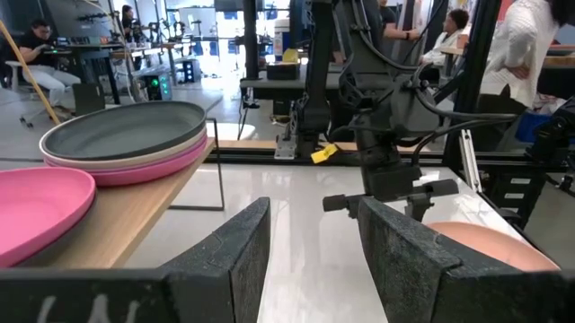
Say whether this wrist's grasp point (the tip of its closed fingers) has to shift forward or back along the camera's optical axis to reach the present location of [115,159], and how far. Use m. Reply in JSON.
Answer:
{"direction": "forward", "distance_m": 0.190}

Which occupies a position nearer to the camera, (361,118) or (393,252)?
(393,252)

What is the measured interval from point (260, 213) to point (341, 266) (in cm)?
37.6

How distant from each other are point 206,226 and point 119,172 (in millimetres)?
231

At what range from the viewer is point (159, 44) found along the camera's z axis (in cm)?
413.2

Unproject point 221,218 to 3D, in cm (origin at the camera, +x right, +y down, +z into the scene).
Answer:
(-12.6, 9.9, 53.3)

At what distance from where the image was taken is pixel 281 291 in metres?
0.39

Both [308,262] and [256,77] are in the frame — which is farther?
[256,77]

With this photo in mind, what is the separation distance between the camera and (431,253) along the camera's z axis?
64 millimetres

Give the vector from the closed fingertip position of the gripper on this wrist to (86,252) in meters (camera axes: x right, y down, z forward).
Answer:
(-0.181, 0.055, 0.133)

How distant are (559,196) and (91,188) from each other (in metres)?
2.76

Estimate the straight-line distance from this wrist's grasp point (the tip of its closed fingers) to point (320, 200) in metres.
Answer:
0.49

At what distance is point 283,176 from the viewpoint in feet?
2.25

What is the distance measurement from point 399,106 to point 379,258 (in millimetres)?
288

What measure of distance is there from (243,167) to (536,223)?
195.1 centimetres

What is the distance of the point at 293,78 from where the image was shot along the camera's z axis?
1.05 meters

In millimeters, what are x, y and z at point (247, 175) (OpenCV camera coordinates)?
(-100, 26, 689)

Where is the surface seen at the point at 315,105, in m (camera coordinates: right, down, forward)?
(0.060, -0.138, 0.678)

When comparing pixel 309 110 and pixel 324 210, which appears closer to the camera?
pixel 324 210

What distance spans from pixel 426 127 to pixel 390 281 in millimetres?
290

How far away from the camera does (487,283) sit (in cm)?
4.6

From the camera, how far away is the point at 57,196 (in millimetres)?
270

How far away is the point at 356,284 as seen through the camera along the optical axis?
39.8 centimetres

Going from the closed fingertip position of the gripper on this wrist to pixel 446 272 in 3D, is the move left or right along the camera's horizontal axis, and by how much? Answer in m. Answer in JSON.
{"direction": "right", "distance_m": 0.021}

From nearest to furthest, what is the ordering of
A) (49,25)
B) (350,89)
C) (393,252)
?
(393,252) < (350,89) < (49,25)

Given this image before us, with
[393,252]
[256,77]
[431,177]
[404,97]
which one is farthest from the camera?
[256,77]

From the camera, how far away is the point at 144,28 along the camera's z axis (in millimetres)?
3965
